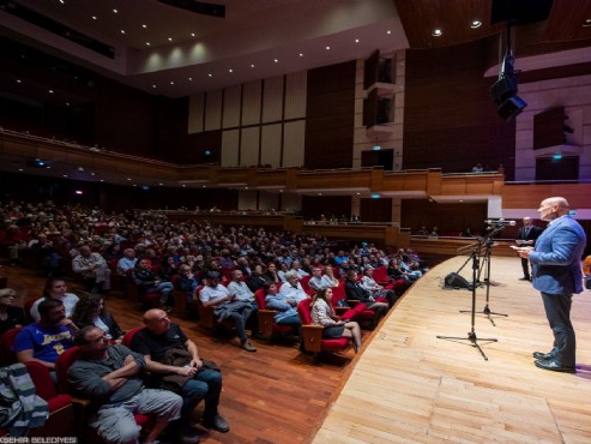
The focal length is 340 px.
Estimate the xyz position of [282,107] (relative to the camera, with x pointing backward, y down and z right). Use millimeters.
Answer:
(-17411, -5763, -599)

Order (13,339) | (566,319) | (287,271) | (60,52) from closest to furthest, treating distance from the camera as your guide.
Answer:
(566,319) → (13,339) → (287,271) → (60,52)

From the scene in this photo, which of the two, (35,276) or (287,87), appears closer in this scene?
(35,276)

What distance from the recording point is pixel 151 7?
14.6m

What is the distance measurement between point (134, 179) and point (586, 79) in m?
19.1

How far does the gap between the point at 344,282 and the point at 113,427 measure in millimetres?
4109

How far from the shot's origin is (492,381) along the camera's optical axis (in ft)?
7.40

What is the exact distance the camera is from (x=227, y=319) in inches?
179

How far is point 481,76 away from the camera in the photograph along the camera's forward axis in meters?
12.3

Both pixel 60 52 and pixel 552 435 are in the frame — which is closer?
pixel 552 435

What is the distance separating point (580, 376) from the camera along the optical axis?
227cm

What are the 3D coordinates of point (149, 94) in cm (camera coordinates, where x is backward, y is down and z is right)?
(-2091, -746, -843)

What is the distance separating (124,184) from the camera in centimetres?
1949

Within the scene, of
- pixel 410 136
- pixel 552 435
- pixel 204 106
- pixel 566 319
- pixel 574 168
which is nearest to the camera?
pixel 552 435

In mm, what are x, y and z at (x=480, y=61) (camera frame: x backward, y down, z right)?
(-12280, -5998, 6937)

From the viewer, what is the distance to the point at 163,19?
15470mm

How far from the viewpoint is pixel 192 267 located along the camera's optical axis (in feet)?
20.3

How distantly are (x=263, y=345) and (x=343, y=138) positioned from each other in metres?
12.5

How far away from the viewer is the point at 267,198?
1792 centimetres

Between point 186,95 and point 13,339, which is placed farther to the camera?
point 186,95

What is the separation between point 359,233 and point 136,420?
10663 millimetres

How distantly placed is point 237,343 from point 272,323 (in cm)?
50

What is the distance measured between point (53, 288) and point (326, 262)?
17.7 feet
